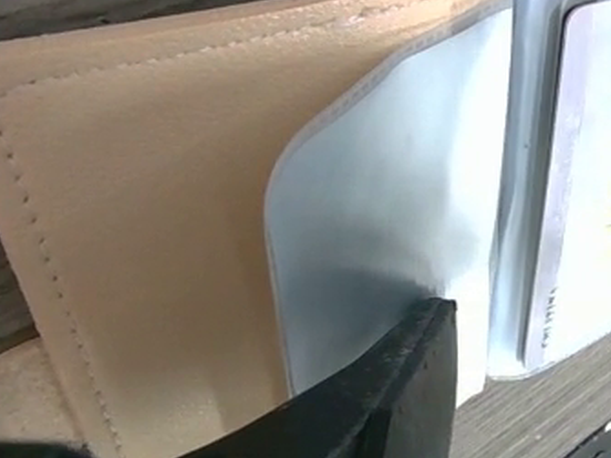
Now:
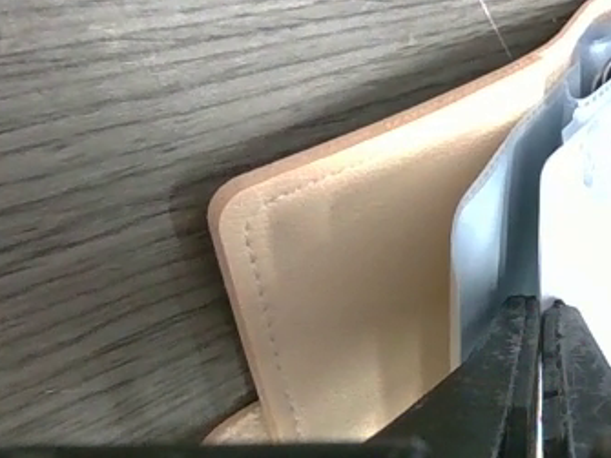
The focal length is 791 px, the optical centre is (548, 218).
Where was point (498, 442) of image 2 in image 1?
on the gripper
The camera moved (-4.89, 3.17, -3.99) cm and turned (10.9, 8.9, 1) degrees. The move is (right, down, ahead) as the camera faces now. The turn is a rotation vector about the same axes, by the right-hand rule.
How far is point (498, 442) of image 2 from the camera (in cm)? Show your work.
Match in image 1: it moves with the camera, so can't triangulate
Depth by eye ≈ 7.9 cm
